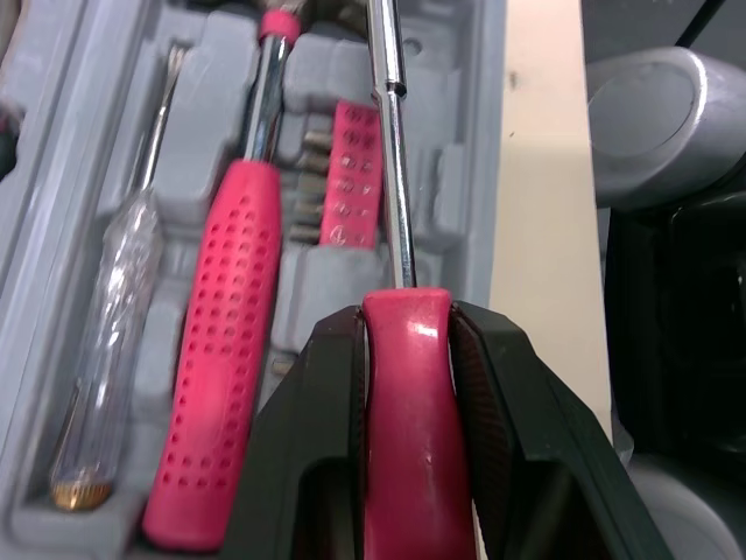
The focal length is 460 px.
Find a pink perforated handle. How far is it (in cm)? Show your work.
Pixel: (192, 492)
Endpoints: (182, 348), (260, 365)
Size in pixels = sqrt((260 - 182)^2 + (365 - 348)^2) = 80 px
Physical size: about 2.1 cm
Depth = focal length * physical size / size in pixels = 460 * 2.1 / 80 = 12.1 cm
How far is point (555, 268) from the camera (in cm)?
16.3
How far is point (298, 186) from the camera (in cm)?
14.2
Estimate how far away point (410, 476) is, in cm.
7.5
